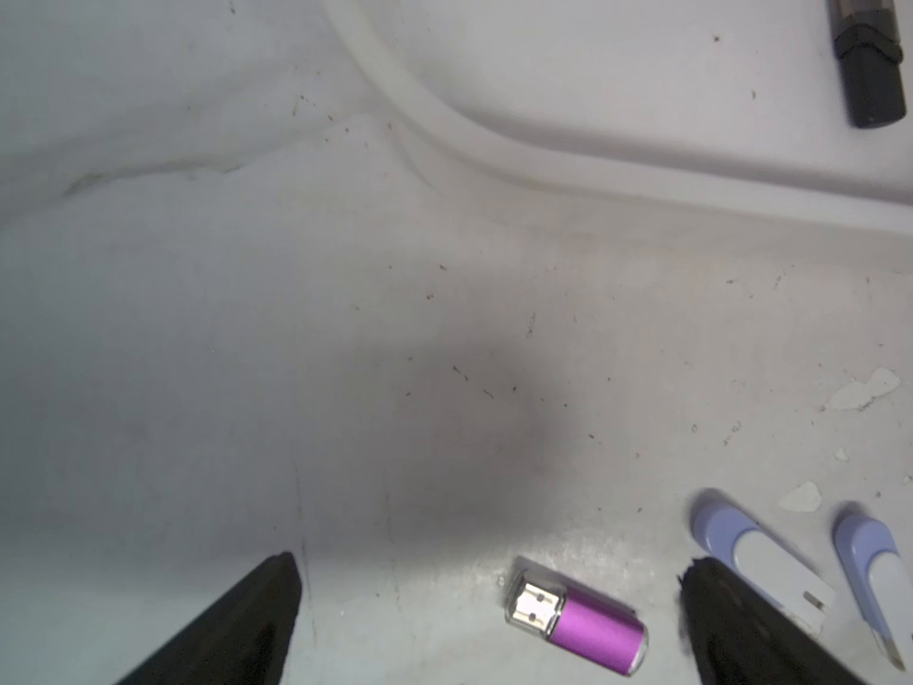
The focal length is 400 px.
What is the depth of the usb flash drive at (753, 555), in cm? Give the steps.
Actual size: about 6.0 cm
Endpoints: (699, 512), (825, 613)
Size in pixels = sqrt((825 - 699)^2 + (613 - 512)^2) = 161 px
Distance = focal length * actual size / size in pixels = 400 * 6.0 / 161 = 14.9 cm
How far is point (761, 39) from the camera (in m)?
0.147
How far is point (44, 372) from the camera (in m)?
0.118
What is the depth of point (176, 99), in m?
0.122
